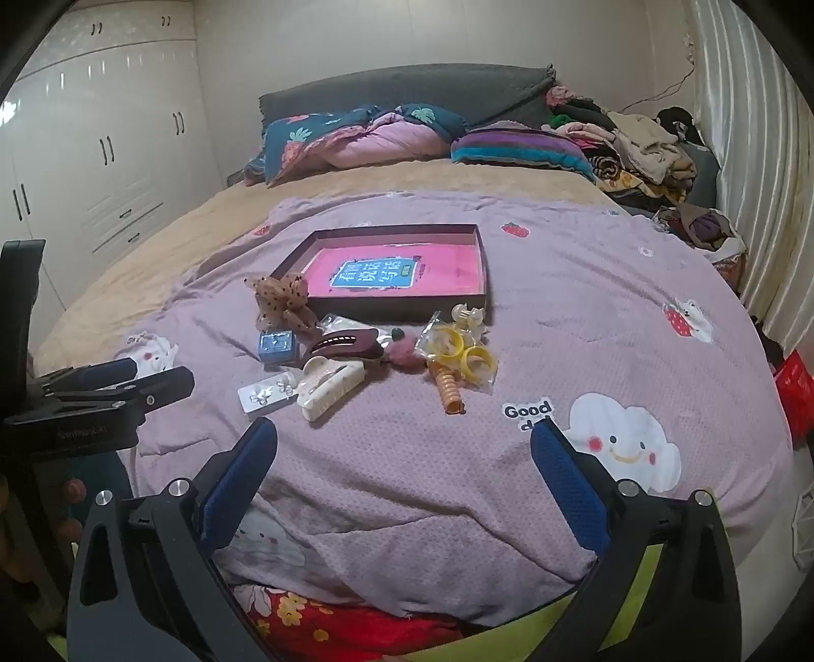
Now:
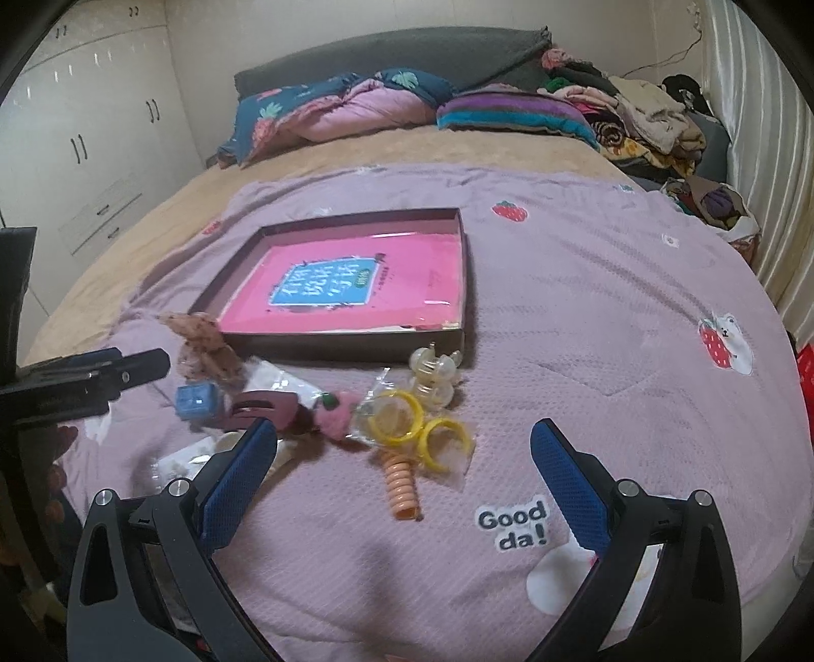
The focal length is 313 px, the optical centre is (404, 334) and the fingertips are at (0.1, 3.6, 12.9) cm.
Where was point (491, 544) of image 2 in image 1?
[516, 427]
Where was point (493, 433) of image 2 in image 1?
[509, 360]
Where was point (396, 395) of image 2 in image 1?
[445, 329]
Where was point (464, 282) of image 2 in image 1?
[485, 270]
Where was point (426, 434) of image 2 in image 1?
[466, 355]
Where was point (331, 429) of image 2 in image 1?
[398, 354]
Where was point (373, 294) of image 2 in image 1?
[415, 281]
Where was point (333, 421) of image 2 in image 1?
[400, 348]
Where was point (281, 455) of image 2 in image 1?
[358, 374]
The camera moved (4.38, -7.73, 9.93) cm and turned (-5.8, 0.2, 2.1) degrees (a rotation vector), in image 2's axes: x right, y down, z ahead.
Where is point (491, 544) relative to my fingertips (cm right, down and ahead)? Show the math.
In image 1: (516, 427)
Lens distortion: too large to triangulate
Depth by eye ≈ 15.3 cm
Right of the camera ≈ 5.3 cm
Down from the camera ≈ 12.7 cm
Offset = (right, down, depth) − fingertips = (5.3, 12.7, 15.3) − (0.1, 3.6, 12.9) = (5.2, 9.1, 2.4) cm
Would the fingertips close on that exact spot? no
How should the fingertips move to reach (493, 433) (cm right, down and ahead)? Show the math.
In image 1: (509, 360)
Lens distortion: small
Without the rotation = (509, 360) rotated by (5.8, -0.2, -2.1) degrees = (508, 324)
Parallax in y = 324 − 433 = -109 px
Pixels from centre = 324 − 334 = -10 px
Depth = (focal length × move down − pixels from centre × move ahead) ÷ parallax = (313 × (-7.73) − (-10) × 9.93) ÷ (-109) = (-2419.49 − (-99.3)) ÷ (-109) = -2320.19 ÷ (-109) = 21.3 cm
Right of the camera ≈ 6.5 cm
Down from the camera ≈ 7.2 cm
Offset = (right, down, depth) − fingertips = (6.5, 7.2, 21.3) − (0.1, 3.6, 12.9) = (6.4, 3.6, 8.4) cm
Would the fingertips close on that exact spot? no
